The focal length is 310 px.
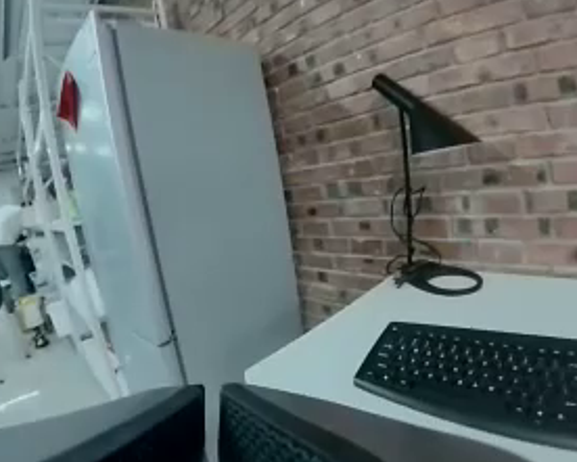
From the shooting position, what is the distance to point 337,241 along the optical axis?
102.4 centimetres

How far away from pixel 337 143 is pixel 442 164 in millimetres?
305

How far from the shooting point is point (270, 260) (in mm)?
985

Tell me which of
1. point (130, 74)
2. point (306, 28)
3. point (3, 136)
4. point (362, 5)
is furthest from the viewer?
point (3, 136)

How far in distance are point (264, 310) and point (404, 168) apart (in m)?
0.569

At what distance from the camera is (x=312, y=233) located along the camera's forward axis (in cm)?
108.5

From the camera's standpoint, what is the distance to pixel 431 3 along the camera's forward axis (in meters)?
0.658

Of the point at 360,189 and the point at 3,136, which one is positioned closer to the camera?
the point at 360,189

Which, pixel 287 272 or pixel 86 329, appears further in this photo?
pixel 86 329

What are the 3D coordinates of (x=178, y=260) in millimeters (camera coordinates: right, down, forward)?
(-268, 74, 744)

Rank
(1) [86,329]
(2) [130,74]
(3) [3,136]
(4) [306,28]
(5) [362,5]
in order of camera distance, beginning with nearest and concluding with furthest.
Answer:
(2) [130,74] < (5) [362,5] < (4) [306,28] < (1) [86,329] < (3) [3,136]

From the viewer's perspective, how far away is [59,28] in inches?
36.96

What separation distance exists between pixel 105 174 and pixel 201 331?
0.479 metres

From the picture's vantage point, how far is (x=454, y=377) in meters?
0.370

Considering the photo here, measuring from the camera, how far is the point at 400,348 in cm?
44.9

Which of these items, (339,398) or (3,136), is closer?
(339,398)

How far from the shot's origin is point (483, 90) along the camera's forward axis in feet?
2.148

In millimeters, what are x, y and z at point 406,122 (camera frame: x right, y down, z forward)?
(297, -263, 764)

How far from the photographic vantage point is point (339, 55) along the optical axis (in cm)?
85.1

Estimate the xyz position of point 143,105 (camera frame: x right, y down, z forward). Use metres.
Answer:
(-0.334, -0.301, 0.663)

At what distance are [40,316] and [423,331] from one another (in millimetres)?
2778

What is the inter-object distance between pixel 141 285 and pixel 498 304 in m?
0.771

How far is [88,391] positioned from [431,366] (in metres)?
1.946
